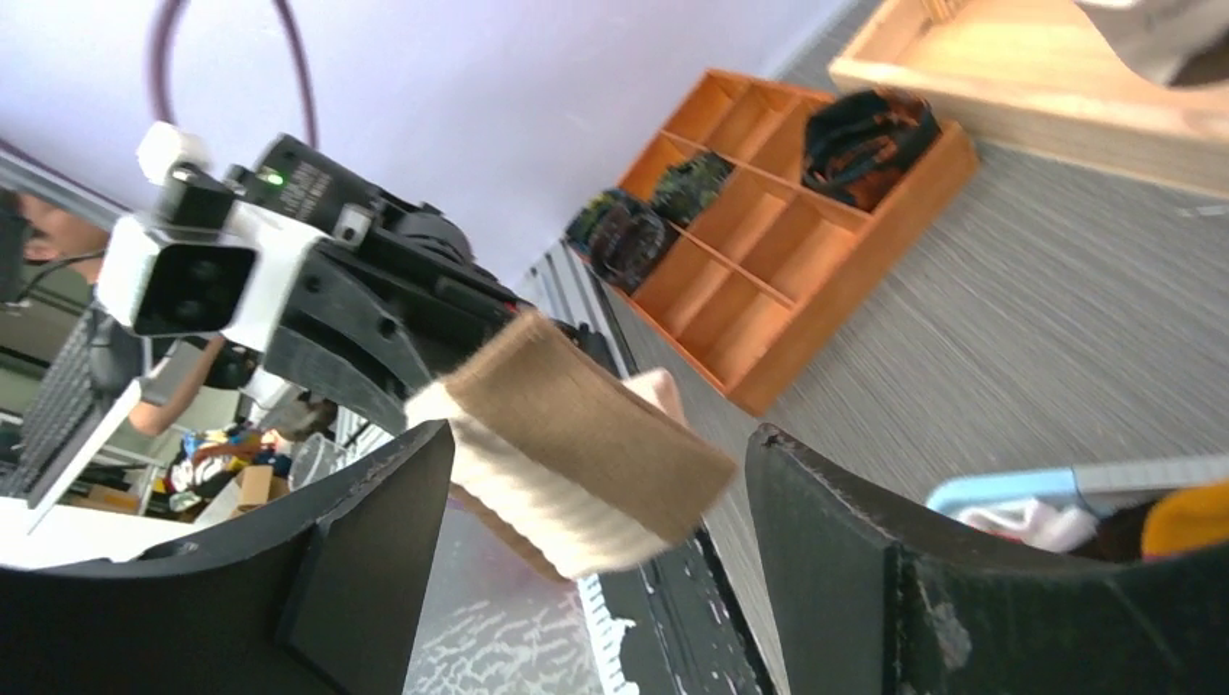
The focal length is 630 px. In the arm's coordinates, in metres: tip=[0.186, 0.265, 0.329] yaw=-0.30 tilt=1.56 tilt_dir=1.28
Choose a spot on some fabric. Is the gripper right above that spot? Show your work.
Fabric: at (590, 481)
Spot straight below the gripper: (594, 431)
Offset right in the picture: about -0.005 m
Offset up in the picture: about -0.011 m
Picture right, in the arm's axes = (cos(yaw), sin(yaw)) = (cos(-0.30), sin(-0.30)) = (0.955, -0.296)
Picture up, in the arm's axes = (-sin(yaw), cos(yaw)) = (0.296, 0.955)
Move = offset right * picture right + offset up * picture up = -0.005 * (0.955, -0.296) + (-0.011) * (0.296, 0.955) = (-0.008, -0.009) m
New position = tip + move = (0.186, 0.265) + (-0.008, -0.009) = (0.178, 0.256) m
Distance to move = sqrt((-0.008)^2 + (-0.009)^2) = 0.012 m
Lined up (within 0.02 m)? 0.012 < 0.02, so yes
